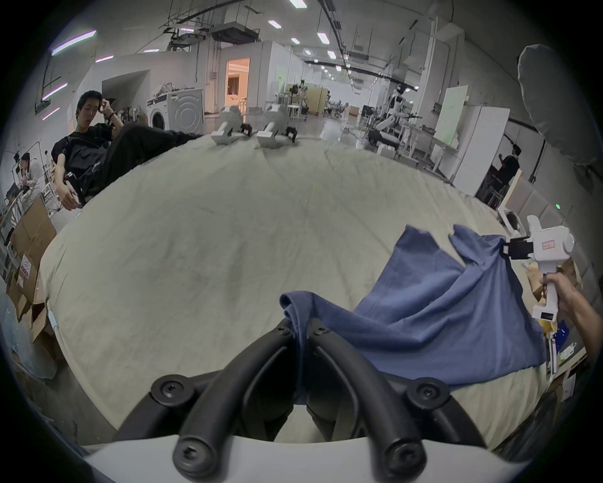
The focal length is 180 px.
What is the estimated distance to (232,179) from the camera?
43.0 centimetres

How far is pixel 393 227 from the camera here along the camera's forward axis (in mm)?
380

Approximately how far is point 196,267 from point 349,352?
235 millimetres

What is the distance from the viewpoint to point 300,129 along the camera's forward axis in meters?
3.608

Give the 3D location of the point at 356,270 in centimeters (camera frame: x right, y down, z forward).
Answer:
(8.8, 4.5, 27.5)

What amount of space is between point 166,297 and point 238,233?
155mm

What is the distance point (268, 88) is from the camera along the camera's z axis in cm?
454.4

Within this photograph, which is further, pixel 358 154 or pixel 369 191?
pixel 358 154

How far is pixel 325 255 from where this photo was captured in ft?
0.948

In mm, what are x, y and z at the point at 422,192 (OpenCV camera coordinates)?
(474, -195, 581)

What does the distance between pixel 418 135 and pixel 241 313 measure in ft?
14.873

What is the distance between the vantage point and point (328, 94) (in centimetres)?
484.0

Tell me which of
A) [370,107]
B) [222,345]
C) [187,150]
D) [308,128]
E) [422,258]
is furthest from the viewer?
[370,107]

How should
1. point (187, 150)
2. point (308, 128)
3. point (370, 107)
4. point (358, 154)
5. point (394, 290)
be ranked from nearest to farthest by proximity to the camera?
1. point (394, 290)
2. point (187, 150)
3. point (358, 154)
4. point (308, 128)
5. point (370, 107)

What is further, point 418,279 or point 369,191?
point 369,191

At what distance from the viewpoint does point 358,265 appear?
283mm

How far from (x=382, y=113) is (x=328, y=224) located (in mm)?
4326

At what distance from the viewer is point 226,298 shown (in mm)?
204

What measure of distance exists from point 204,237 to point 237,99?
7333 mm

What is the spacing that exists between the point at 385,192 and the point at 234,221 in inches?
17.67

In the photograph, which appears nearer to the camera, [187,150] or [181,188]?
[181,188]

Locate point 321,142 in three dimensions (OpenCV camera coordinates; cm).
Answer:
(10.1, -50.9, 81.4)

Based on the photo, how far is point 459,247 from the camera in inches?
13.84
